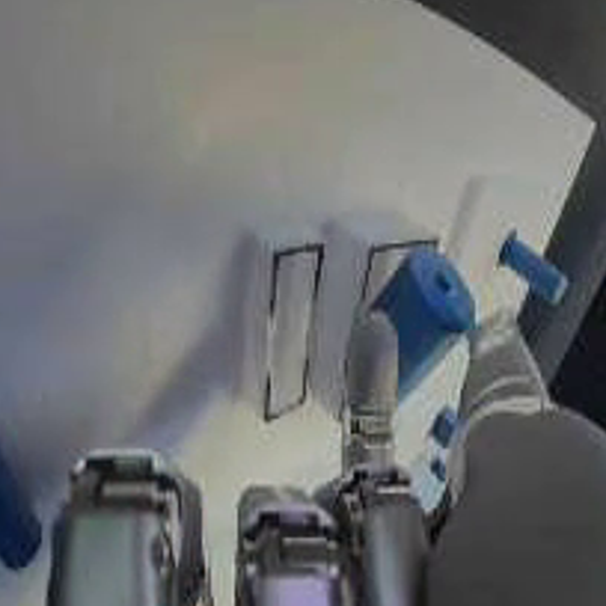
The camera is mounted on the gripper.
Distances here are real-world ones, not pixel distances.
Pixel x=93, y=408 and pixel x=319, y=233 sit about nine centimetres from each other.
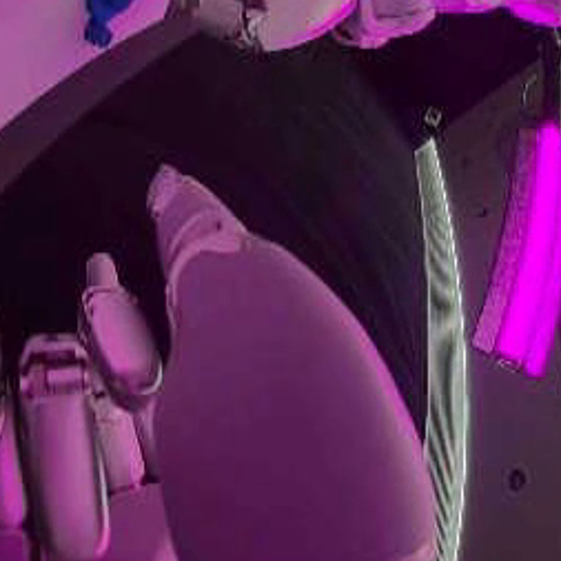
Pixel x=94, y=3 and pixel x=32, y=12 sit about six centimetres from each other.
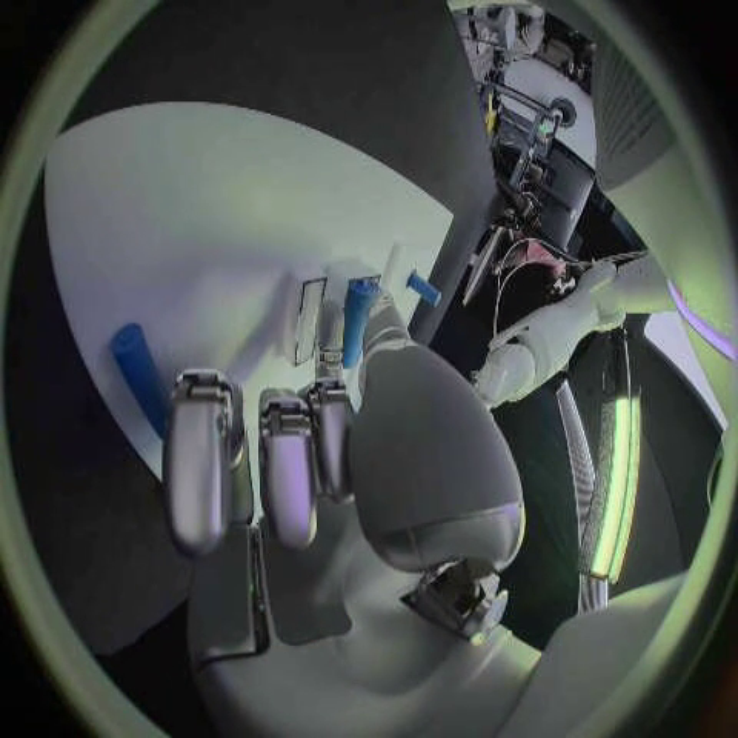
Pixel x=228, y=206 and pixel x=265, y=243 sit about three centimetres from each other.
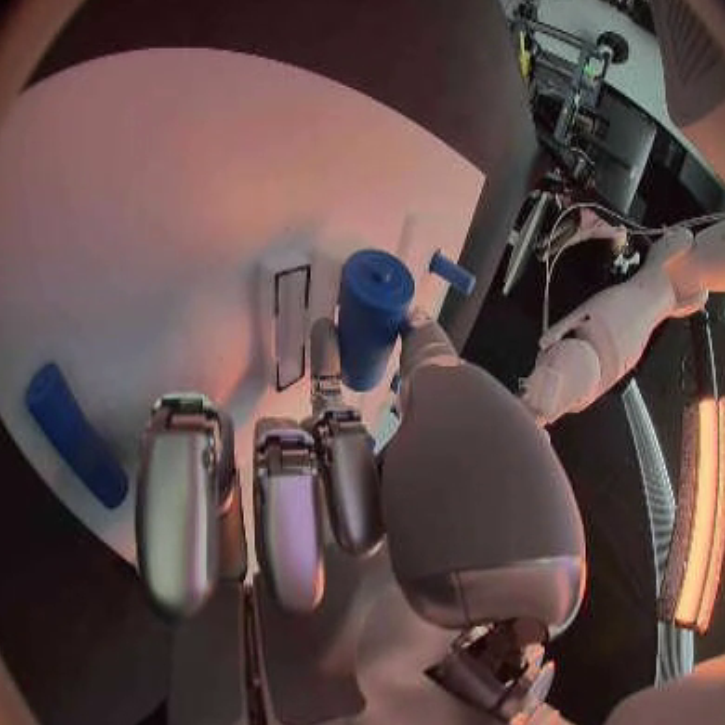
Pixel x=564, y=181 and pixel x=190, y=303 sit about seventy-four centimetres from each other.
